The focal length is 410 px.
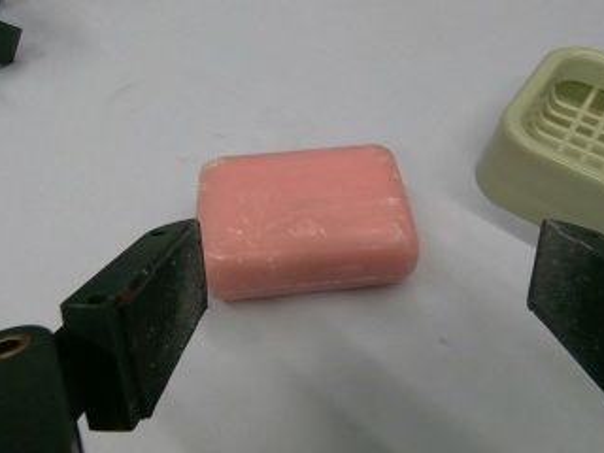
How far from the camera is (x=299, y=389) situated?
136 millimetres

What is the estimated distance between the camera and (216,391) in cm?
13.8

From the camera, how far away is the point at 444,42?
0.804 ft

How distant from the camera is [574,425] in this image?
12.3 centimetres

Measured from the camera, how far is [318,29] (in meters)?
0.26

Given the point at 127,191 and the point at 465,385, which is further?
the point at 127,191

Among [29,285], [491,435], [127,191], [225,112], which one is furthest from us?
[225,112]

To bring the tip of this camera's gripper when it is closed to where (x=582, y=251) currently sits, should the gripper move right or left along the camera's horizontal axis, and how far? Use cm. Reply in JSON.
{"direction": "right", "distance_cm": 3.8}

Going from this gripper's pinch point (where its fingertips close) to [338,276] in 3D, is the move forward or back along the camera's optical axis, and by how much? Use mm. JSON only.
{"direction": "forward", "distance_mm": 29}

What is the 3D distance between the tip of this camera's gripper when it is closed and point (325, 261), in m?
0.03

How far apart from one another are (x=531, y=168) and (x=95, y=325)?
15.3 cm

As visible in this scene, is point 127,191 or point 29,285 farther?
point 127,191

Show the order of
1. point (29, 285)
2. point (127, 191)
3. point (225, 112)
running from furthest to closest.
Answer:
1. point (225, 112)
2. point (127, 191)
3. point (29, 285)

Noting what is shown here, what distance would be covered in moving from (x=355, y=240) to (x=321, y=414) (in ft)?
0.19

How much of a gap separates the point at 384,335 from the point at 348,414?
0.03 meters

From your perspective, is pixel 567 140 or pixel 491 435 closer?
pixel 491 435

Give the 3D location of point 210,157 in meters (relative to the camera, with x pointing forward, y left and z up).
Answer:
(0.201, 0.043, 0.033)

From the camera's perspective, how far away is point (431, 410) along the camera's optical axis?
0.424ft

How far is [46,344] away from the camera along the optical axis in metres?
0.06

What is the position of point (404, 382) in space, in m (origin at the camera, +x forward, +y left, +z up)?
(0.135, -0.035, -0.052)

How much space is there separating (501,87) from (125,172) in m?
0.20

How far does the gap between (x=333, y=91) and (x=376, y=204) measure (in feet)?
0.35

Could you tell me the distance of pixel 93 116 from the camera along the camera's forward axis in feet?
0.74

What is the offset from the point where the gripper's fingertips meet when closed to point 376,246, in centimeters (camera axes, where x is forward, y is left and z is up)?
(2.5, -0.8, 0.0)

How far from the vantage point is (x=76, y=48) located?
0.27 m

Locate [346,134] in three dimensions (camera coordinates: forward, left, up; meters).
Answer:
(0.204, -0.022, 0.046)

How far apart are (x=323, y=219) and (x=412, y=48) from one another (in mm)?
159
